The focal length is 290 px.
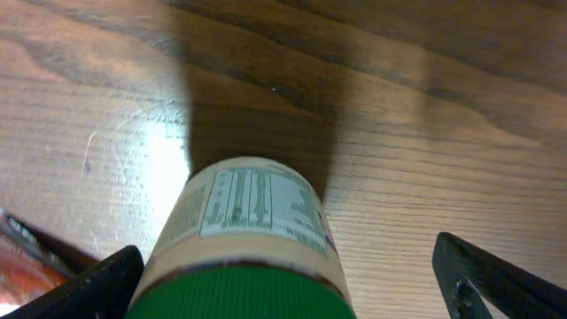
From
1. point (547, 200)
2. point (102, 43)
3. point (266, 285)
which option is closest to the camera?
point (266, 285)

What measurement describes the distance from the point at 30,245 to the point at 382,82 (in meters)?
0.174

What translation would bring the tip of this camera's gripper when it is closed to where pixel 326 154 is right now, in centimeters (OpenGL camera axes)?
(2.0, 3.6, -3.0)

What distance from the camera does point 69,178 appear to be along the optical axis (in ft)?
0.411

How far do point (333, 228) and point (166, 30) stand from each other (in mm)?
113

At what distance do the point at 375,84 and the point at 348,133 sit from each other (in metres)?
0.022

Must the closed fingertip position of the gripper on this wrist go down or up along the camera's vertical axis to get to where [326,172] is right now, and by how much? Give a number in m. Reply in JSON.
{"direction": "up", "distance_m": 0.029}

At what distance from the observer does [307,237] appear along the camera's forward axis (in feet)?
0.285

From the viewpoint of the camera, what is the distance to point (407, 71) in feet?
0.360

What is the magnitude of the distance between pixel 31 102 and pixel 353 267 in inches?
6.48

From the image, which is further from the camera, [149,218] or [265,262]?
[149,218]

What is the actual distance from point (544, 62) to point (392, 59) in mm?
60

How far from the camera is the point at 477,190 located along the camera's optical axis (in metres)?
0.137

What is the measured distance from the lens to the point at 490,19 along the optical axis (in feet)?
0.338

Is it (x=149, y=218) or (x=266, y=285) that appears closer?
(x=266, y=285)

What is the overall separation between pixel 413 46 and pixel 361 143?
0.136 ft

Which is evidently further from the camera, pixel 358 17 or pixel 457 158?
pixel 457 158

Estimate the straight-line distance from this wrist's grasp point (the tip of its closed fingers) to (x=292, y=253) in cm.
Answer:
1.9

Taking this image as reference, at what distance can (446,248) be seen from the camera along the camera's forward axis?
8.4 centimetres

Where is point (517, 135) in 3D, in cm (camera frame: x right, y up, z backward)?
(10.4, 1.0, -12.4)

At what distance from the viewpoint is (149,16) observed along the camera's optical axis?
97 mm

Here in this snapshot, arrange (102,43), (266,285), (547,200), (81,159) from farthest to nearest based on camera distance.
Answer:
(547,200) > (81,159) > (102,43) > (266,285)

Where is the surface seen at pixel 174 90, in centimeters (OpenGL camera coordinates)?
(-4.1, 2.6, -11.0)

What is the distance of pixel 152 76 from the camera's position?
0.107 meters

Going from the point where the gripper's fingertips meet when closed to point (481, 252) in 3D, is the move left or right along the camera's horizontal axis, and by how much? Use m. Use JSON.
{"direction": "right", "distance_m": 0.055}

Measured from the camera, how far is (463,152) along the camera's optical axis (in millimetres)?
127

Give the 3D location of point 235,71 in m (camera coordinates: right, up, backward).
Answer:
(-0.017, 0.033, -0.108)
